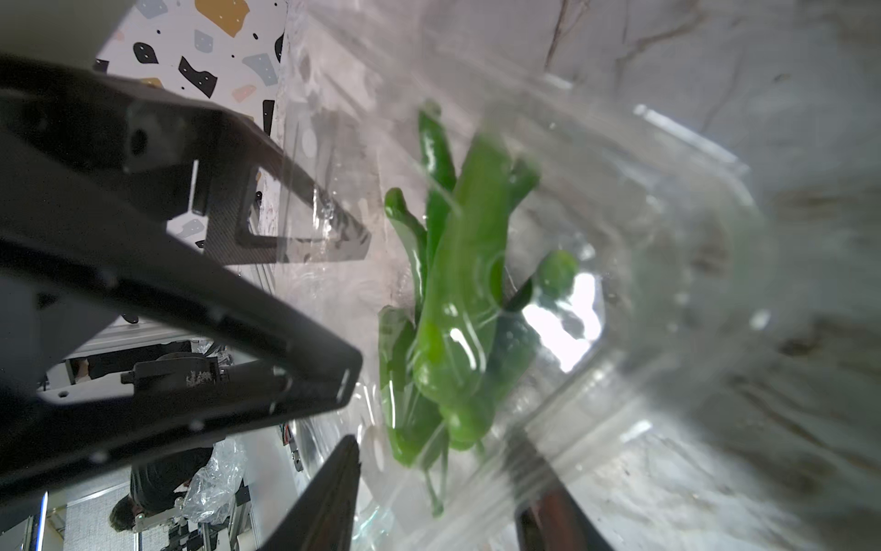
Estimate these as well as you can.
Along where the gripper points, the separation between its tips and the container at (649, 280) is 1.1 in.
The side-to-side move that centers the gripper on the container is 2.7 in to the right.
To aim directly at the container, the end effector must shift, in its own camera frame, up.
